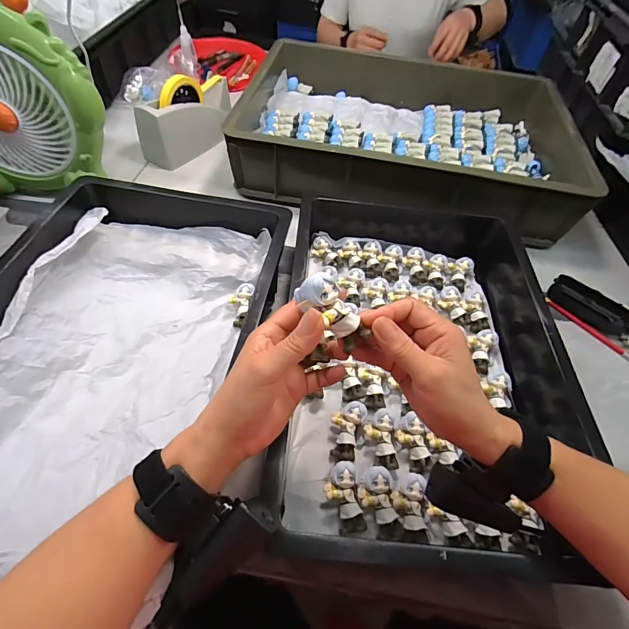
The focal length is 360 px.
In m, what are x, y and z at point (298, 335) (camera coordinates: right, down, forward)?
(-0.011, 0.014, 0.240)

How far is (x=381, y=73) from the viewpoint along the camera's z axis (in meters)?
0.76

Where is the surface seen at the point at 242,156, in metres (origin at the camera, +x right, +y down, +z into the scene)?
(-0.114, -0.249, 0.571)

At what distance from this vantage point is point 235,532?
23.5 centimetres

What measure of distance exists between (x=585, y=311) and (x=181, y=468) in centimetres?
55.7

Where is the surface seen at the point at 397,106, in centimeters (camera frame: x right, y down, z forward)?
(18.0, -44.8, 78.1)

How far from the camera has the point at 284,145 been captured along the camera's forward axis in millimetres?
562

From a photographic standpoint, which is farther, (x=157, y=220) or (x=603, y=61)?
(x=603, y=61)

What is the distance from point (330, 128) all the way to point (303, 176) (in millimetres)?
164

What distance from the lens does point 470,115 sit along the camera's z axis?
72.5 cm

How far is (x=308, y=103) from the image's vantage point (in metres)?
0.75

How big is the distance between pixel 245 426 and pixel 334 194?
0.44 m

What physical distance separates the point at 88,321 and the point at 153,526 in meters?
0.30

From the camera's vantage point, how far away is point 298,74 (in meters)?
0.76

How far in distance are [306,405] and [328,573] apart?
0.16m

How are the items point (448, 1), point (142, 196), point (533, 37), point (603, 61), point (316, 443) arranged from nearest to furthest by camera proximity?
point (316, 443), point (142, 196), point (603, 61), point (448, 1), point (533, 37)

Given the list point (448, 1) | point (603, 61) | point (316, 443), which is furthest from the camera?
point (448, 1)

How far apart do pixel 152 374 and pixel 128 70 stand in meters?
0.71

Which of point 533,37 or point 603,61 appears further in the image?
point 533,37

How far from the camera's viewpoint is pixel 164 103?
0.60m

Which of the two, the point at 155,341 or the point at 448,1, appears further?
the point at 448,1

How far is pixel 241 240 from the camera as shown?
499mm

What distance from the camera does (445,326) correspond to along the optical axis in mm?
272
